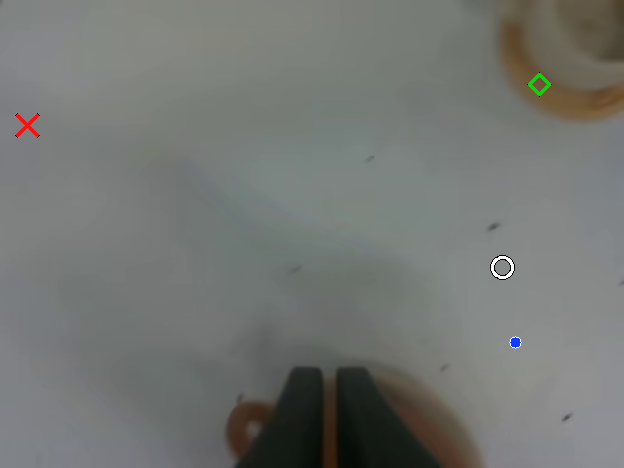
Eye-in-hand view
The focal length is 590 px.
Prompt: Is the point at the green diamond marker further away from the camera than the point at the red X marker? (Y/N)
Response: N

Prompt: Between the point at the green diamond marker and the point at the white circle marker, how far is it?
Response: around 3.0 in

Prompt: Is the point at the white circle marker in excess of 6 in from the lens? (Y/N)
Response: Y

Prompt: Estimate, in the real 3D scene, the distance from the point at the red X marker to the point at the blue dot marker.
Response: around 9.6 in

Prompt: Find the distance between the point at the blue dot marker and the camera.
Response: around 10.0 in

